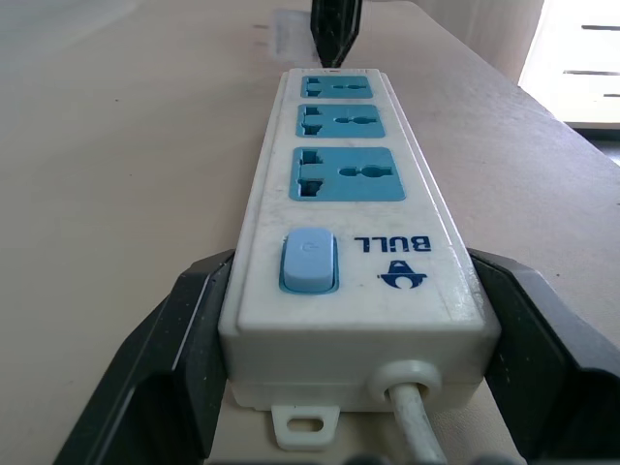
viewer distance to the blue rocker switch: 3 inches
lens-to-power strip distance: 3 inches
